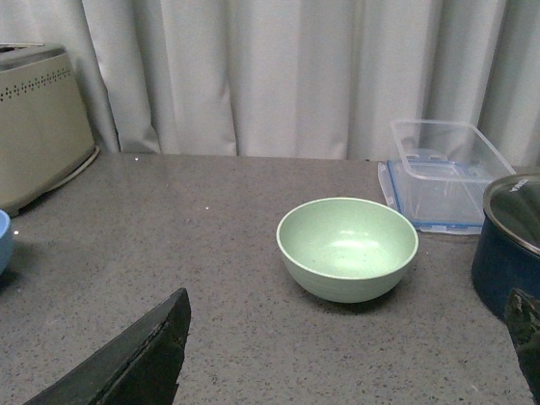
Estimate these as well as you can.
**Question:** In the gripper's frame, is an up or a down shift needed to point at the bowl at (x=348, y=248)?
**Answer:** down

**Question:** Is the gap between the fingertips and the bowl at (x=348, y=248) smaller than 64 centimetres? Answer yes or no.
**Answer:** yes

